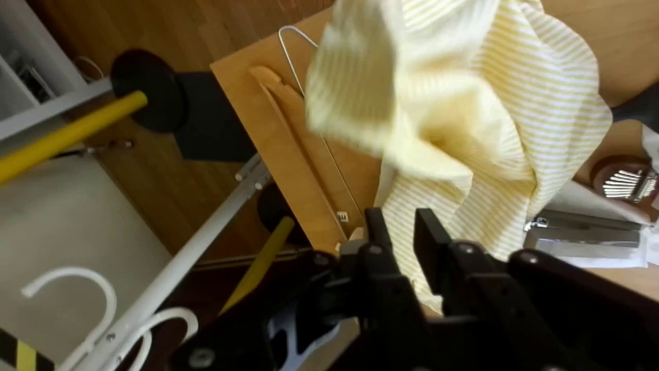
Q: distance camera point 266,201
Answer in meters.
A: About 1.673 m
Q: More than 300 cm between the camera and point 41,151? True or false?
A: False
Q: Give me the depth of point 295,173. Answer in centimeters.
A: About 61.7 cm
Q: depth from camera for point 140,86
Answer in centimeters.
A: About 159.0 cm
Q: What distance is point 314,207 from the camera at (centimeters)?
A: About 64.5 cm
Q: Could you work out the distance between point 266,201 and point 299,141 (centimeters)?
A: About 112.6 cm
